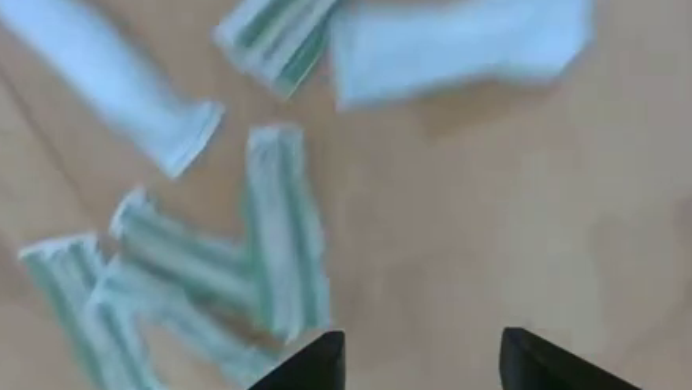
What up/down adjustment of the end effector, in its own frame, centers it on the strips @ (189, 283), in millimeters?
30 mm down.

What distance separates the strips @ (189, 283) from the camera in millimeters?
220 mm.

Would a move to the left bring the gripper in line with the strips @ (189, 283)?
Yes.

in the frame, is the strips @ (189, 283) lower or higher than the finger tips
Higher.

